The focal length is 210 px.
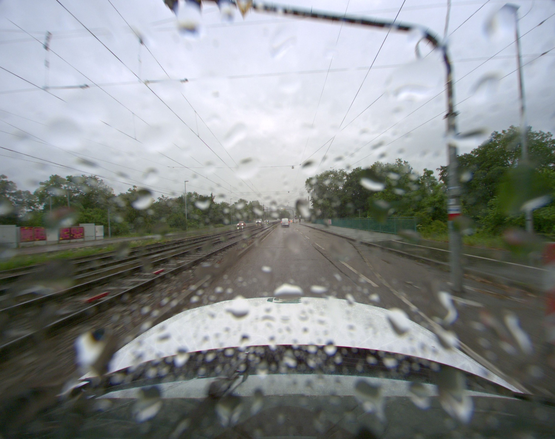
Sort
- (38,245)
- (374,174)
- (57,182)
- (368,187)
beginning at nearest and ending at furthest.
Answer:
1. (38,245)
2. (57,182)
3. (368,187)
4. (374,174)

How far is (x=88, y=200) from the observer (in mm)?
45658

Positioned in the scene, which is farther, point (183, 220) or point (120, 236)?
point (183, 220)

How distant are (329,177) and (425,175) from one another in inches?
2092

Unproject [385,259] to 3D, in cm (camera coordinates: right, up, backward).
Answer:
(384, -150, -768)

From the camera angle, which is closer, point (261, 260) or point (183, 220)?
point (261, 260)

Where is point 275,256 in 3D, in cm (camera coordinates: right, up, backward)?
(-23, -156, -872)

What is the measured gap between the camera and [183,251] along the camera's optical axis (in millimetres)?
11160

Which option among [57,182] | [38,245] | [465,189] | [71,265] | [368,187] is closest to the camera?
[71,265]

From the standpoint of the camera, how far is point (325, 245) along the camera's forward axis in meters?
11.8

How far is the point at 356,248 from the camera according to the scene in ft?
35.5

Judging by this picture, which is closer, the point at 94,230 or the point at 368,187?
the point at 94,230

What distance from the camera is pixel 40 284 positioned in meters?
5.50

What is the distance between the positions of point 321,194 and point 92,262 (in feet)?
191

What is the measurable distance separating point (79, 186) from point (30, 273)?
2113 inches

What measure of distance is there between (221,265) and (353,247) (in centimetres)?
754

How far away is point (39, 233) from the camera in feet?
52.7

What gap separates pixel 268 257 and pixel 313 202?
49.8 metres

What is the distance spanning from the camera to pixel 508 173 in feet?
130

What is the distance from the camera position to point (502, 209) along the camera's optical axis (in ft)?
89.4

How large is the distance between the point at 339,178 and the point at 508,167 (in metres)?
35.6

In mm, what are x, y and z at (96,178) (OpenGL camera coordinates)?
(-41436, 8809, -46435)

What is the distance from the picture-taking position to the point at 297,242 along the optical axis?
13.7 meters
